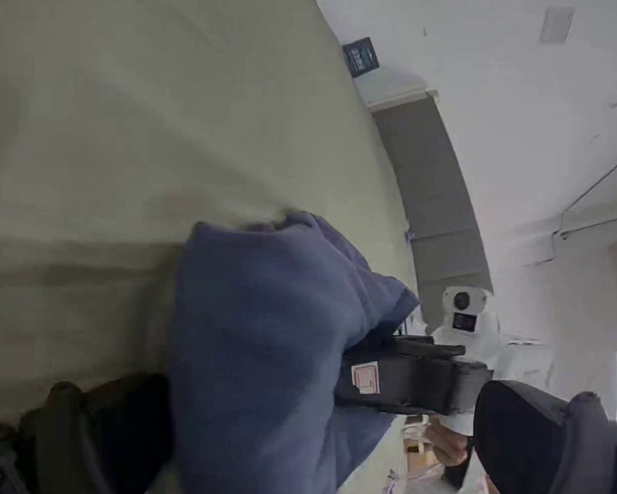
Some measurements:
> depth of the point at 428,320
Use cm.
The camera is 90.7cm from the point at 428,320.
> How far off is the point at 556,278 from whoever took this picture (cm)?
It's 392.5cm away.
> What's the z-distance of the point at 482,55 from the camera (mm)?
Close to 915mm.
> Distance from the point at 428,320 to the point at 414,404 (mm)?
~824mm
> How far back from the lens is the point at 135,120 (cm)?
Approximately 8.6cm.
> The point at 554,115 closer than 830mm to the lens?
No.
